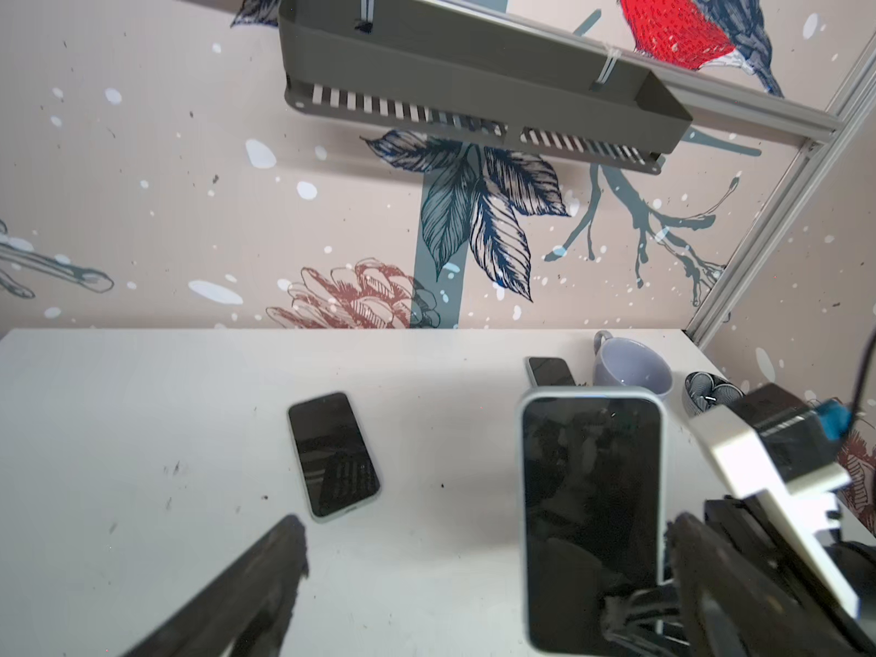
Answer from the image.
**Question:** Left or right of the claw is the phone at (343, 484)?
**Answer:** Left

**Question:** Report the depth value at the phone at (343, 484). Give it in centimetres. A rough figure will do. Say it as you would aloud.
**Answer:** Forty centimetres

